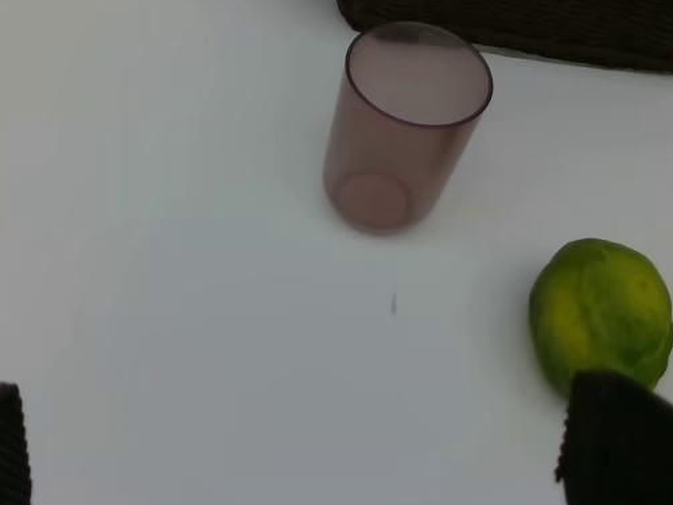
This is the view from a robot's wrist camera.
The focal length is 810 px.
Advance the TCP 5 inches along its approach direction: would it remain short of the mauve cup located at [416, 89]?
Yes.

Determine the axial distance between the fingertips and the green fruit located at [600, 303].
8.4 inches.

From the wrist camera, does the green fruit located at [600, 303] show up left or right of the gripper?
Right.

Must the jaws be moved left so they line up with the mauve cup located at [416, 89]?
No.

